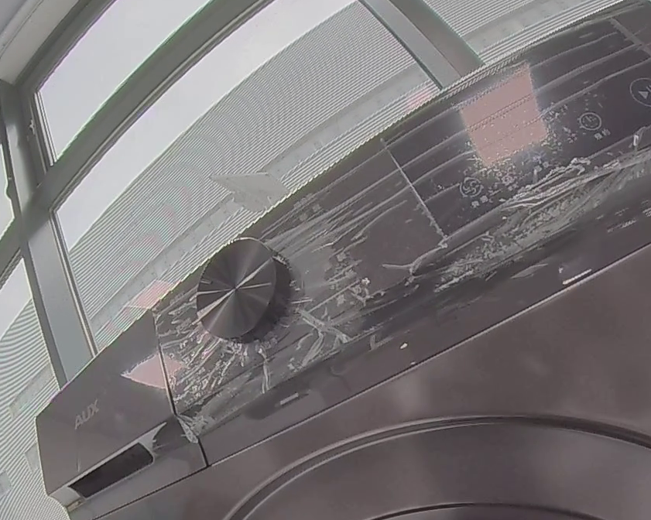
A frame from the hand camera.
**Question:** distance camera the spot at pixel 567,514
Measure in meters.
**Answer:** 0.16 m

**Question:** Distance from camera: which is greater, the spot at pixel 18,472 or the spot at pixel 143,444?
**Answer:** the spot at pixel 18,472

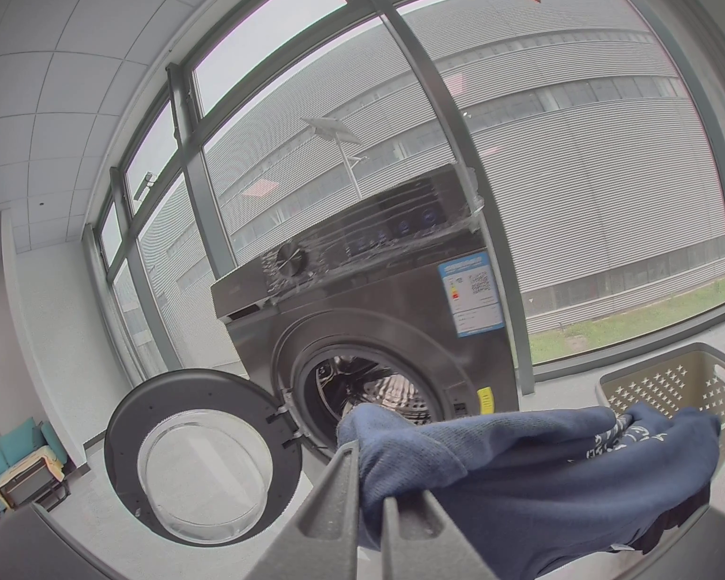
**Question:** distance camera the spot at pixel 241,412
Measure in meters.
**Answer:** 0.45 m

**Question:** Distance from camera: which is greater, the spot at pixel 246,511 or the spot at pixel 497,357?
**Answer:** the spot at pixel 246,511

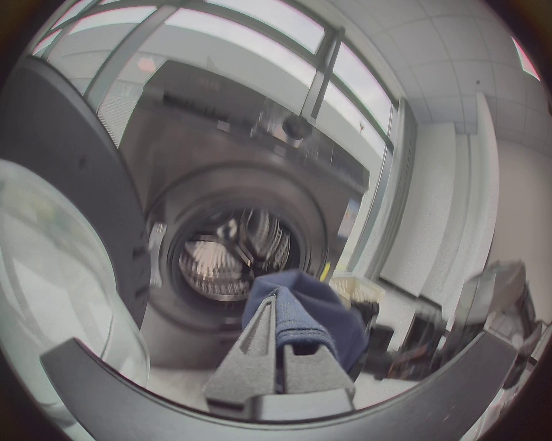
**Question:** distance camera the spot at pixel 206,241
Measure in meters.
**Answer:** 0.54 m

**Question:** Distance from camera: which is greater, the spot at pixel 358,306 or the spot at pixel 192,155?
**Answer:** the spot at pixel 358,306

